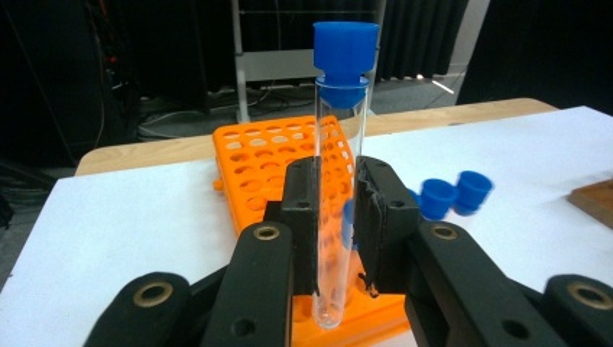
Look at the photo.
Input: Let me know whether pixel (195, 220) is farther from the camera than 14 centimeters.
Output: Yes.
Input: Say the depth of pixel (469, 51). No need to be exact.
Output: 255 centimeters.
Input: Depth estimate for pixel (359, 13), please. No need to be exact.
Output: 195 centimeters.
